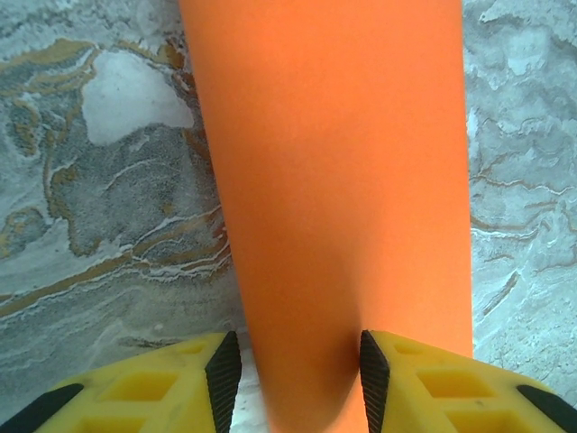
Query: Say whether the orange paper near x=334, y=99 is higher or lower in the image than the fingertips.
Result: higher
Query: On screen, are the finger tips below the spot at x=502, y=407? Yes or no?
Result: no
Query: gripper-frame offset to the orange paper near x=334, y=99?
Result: right 0.008 m; up 0.061 m; forward 0.019 m
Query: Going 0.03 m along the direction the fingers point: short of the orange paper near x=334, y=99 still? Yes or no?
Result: no
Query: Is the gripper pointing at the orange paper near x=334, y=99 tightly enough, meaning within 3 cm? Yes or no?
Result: no
